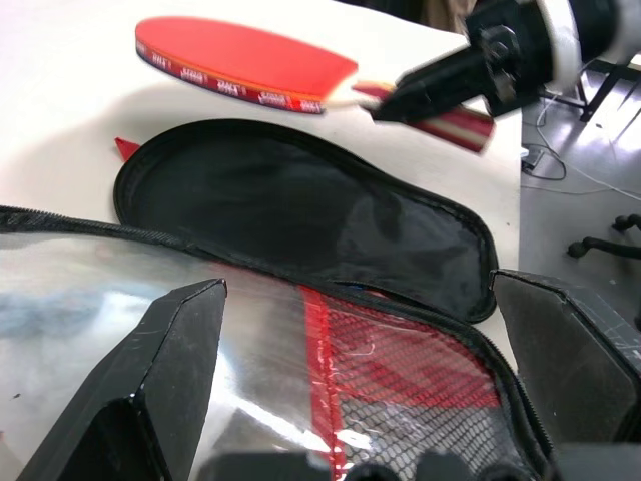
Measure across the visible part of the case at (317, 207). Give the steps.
True size ≈ 25.7 cm
Opposite edges: (132, 155), (496, 258)
Size in the image = √((496 − 132)² + (258 − 155)²) = 378 px
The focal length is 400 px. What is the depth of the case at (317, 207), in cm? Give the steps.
Distance = focal length × true size / size in the image = 400 × 25.7 / 378 = 27.2 cm
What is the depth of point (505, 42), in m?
0.213
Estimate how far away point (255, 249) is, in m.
0.246
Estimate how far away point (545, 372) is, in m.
0.081
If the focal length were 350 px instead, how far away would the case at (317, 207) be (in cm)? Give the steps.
Distance = focal length × true size / size in the image = 350 × 25.7 / 378 = 23.8 cm
